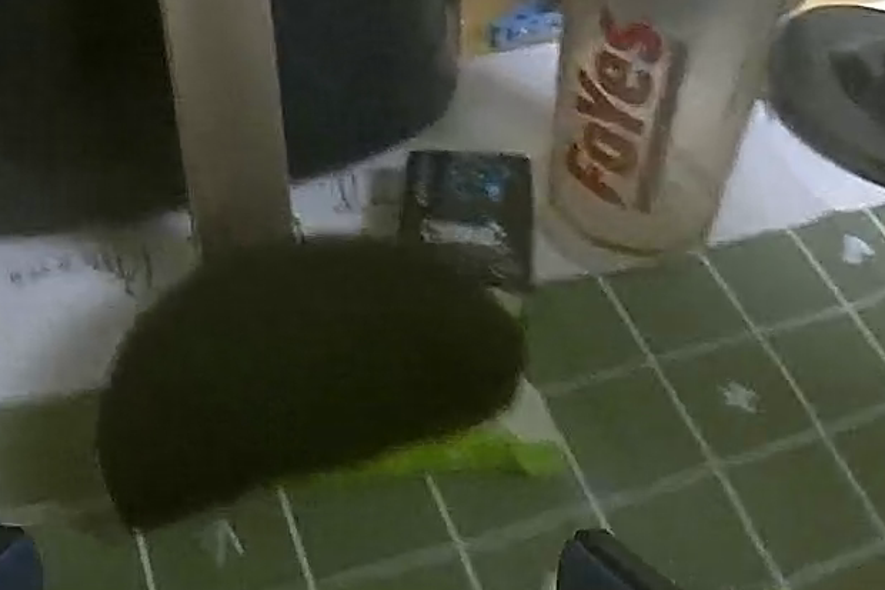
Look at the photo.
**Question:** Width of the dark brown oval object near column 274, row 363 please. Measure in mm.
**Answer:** about 67 mm

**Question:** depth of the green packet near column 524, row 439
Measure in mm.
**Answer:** about 330 mm

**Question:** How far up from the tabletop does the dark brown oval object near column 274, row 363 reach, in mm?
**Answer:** about 62 mm

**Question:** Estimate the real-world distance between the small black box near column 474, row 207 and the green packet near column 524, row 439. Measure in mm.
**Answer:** about 93 mm

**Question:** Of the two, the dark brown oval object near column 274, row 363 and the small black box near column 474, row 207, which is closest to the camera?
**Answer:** the dark brown oval object

